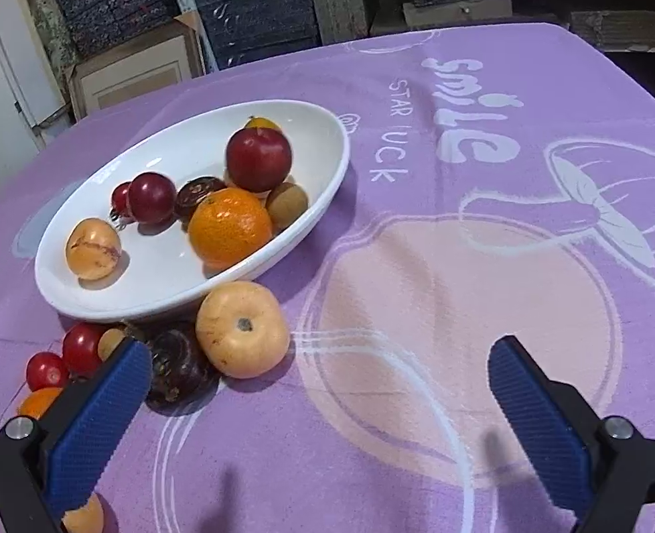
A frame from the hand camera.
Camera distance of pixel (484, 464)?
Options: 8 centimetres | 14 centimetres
14 centimetres
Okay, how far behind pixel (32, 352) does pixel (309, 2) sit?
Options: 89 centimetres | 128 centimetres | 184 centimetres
89 centimetres
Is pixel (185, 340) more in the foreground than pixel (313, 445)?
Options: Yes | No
No
